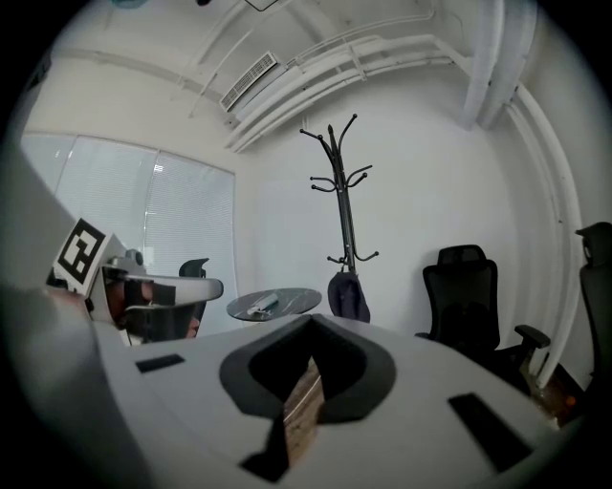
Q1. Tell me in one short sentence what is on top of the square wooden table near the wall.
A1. The table is round with a dark top, not square and wooden, and it has a small pale item on it.

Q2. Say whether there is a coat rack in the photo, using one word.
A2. Yes

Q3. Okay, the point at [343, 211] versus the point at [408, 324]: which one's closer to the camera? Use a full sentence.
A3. Between the point at [343, 211] and the point at [408, 324], the one more in the foreground is the point at [343, 211].

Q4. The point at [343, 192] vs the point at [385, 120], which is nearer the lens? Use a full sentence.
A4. When the point at [343, 192] and the point at [385, 120] are compared by distance to the camera, the closer is the point at [343, 192].

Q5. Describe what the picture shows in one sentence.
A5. A fisheye view from a gripper shows a white-walled room with a black coat rack, a small round table, black mesh office chairs and pipes along the ceiling.

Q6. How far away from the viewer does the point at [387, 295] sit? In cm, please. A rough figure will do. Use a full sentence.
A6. In this image, the depth of the point at [387, 295] is roughly 106 cm.

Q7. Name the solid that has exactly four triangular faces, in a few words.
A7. A tetrahedron

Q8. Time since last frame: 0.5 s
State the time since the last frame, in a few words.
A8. 0.5 s

